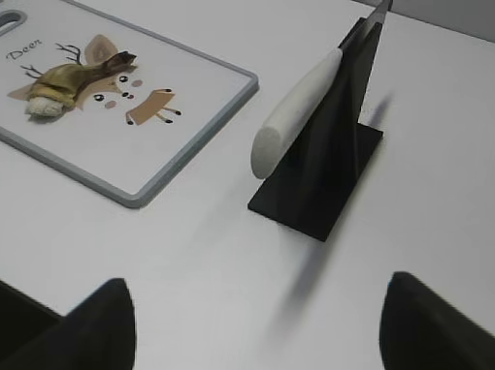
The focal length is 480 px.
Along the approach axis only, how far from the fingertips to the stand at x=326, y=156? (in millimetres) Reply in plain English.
Projected onto the approach axis, the distance from the fingertips to the stand at x=326, y=156 comes to 298mm.
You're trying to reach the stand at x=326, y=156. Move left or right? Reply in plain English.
To reach the stand at x=326, y=156, the hand has to go right.
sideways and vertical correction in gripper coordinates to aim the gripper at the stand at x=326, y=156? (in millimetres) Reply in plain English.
To center the stand at x=326, y=156 on the tool axis, the gripper moves 62mm right and 53mm down.
